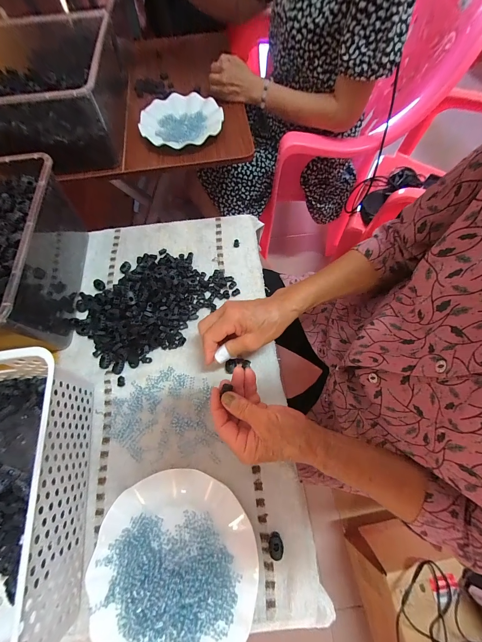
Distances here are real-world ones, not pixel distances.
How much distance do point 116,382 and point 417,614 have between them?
0.68 metres

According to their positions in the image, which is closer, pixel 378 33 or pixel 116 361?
pixel 116 361

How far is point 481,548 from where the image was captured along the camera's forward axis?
0.26 metres

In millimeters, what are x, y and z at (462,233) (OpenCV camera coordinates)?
(199, -79, 232)

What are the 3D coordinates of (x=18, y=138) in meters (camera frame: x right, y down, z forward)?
(-0.397, -0.326, 0.460)

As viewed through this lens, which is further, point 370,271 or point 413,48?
point 413,48

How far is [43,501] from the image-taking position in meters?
0.26

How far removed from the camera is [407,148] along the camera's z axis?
81.9 centimetres

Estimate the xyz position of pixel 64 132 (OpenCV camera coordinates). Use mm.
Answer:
(-341, -364, 498)

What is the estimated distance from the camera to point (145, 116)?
1.898ft

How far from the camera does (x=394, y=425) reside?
31.7cm

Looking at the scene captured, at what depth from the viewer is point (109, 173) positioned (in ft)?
1.77

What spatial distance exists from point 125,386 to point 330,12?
2.498 ft

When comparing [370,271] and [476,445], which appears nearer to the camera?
[476,445]

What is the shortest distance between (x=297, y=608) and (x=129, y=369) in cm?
35.4

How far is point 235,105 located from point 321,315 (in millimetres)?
555

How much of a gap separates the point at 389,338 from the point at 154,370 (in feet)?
1.08

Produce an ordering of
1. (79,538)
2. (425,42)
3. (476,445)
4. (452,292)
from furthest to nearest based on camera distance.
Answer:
(425,42) > (79,538) > (452,292) > (476,445)

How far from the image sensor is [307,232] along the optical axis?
1.10 metres

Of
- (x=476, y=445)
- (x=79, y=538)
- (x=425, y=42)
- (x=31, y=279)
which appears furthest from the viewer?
(x=425, y=42)

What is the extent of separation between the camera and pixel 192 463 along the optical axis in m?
0.34

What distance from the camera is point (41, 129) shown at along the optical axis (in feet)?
1.59

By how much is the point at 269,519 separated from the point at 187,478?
11.2 centimetres
